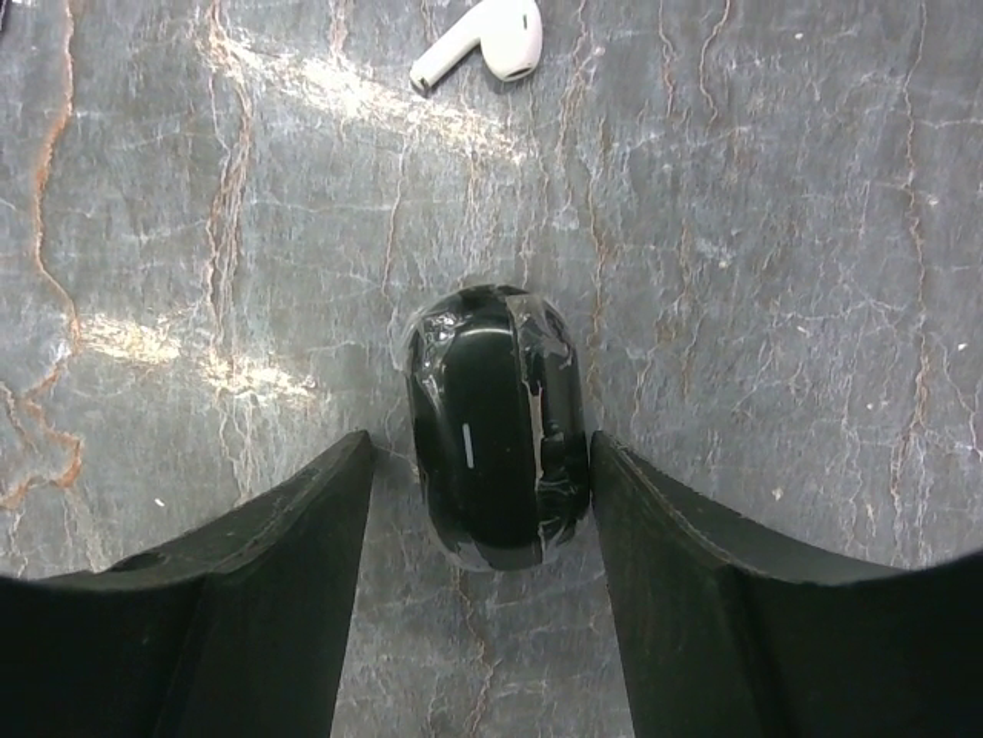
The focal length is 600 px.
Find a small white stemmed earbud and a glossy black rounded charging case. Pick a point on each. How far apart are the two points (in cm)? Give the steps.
Small white stemmed earbud: pixel (507, 26), depth ≈ 13.3 cm
Glossy black rounded charging case: pixel (493, 375), depth ≈ 12.7 cm
Difference across the image ≈ 7.8 cm
Depth difference = 13.3 - 12.7 = 0.6 cm
Straight-line distance = √(difference across the image² + depth difference²) = √(7.8² + 0.6²) = 7.8 cm
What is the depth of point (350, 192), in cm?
14.6
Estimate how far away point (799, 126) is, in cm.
15.0
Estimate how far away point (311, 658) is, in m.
0.097
